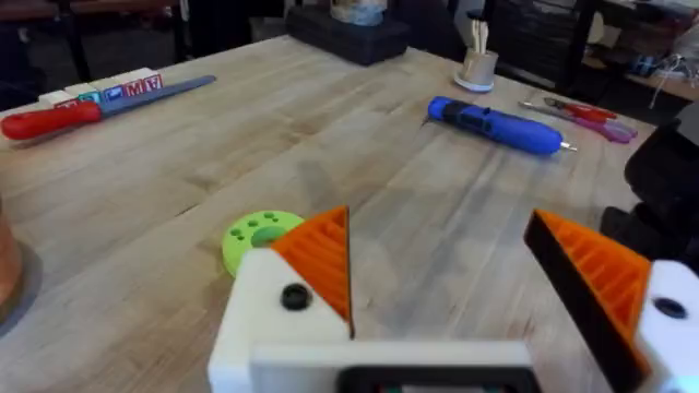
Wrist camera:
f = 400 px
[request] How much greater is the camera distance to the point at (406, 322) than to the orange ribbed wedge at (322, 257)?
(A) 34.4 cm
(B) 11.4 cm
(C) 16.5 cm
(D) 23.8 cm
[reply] C
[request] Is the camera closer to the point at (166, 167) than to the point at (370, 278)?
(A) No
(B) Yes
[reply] A
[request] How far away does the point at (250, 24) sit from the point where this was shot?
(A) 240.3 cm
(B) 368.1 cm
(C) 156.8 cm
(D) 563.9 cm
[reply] A
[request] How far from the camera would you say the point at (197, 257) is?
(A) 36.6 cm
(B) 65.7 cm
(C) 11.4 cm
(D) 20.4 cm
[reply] A
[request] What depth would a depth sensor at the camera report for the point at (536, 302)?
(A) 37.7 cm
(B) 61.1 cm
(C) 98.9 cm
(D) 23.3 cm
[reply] A
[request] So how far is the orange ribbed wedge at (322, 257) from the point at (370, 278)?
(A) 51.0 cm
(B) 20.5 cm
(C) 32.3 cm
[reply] B
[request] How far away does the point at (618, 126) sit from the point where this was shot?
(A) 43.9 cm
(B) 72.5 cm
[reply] B
